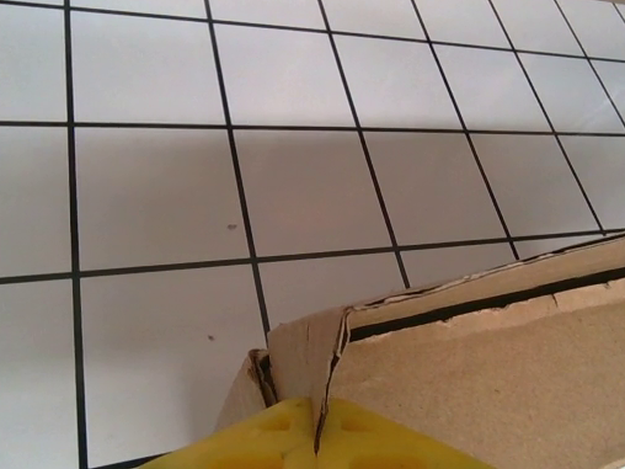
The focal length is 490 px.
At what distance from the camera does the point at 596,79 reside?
0.51 m

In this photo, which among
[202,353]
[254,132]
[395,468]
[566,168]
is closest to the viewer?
[395,468]

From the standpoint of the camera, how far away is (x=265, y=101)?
0.35 metres

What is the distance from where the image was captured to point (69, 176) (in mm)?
283

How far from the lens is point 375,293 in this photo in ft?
1.02

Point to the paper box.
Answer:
(527, 369)

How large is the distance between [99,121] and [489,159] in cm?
29.7

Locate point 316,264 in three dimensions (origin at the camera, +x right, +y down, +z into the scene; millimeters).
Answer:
(3, 19, 308)

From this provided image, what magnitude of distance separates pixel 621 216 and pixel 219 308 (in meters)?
0.36

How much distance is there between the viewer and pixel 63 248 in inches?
10.36

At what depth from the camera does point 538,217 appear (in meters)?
0.39

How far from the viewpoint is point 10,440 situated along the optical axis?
217mm

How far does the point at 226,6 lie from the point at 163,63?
0.274ft

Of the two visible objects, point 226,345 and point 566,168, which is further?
point 566,168

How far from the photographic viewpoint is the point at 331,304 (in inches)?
11.78

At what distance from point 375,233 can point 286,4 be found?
0.709 ft

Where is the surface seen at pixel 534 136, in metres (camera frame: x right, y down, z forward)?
(0.197, -0.087, 0.435)

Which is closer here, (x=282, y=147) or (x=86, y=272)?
(x=86, y=272)
